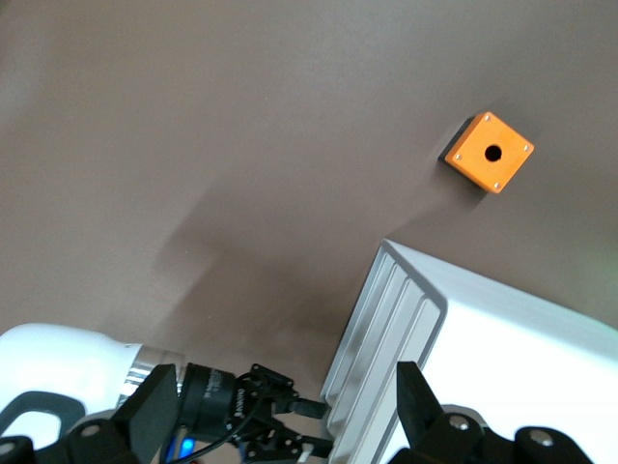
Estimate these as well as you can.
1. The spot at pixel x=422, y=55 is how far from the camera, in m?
0.507 metres
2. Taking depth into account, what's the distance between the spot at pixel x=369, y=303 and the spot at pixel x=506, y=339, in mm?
237 millimetres
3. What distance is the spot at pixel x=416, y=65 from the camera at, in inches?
20.1 inches
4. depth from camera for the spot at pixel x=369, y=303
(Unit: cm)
50.9 centimetres
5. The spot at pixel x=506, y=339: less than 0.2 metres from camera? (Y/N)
N
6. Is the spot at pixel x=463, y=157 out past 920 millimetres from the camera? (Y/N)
N
